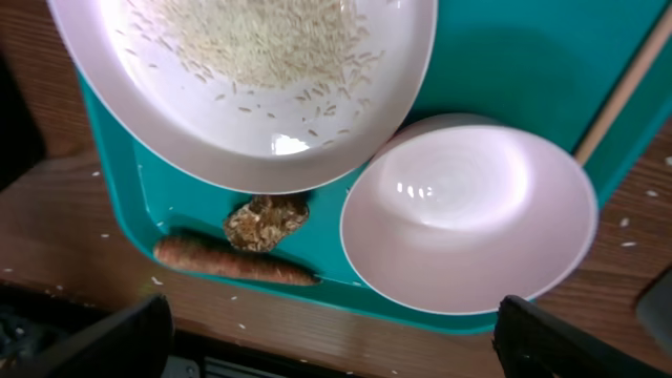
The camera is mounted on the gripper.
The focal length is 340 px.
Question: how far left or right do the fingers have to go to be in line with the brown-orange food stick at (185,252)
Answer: left by 114 mm

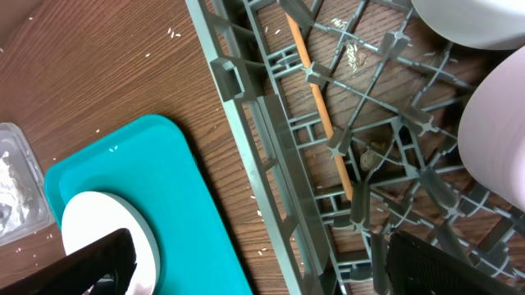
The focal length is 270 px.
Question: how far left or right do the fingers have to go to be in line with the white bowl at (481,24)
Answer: right by 121 mm

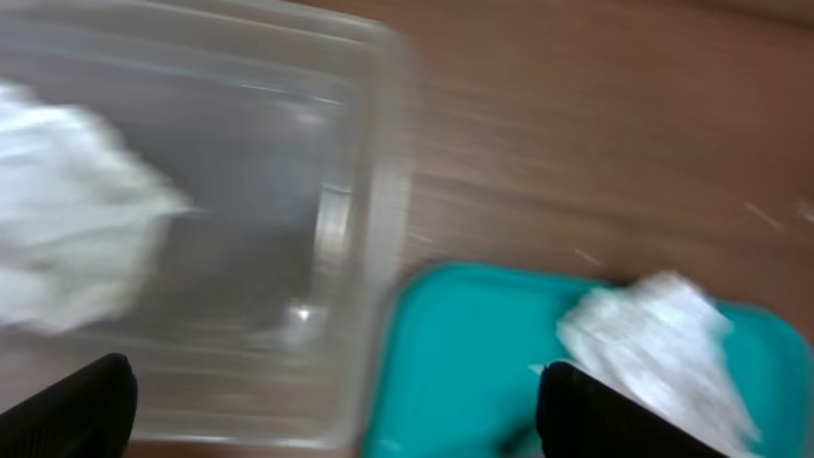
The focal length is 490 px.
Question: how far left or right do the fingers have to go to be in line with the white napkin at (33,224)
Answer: left by 167 mm

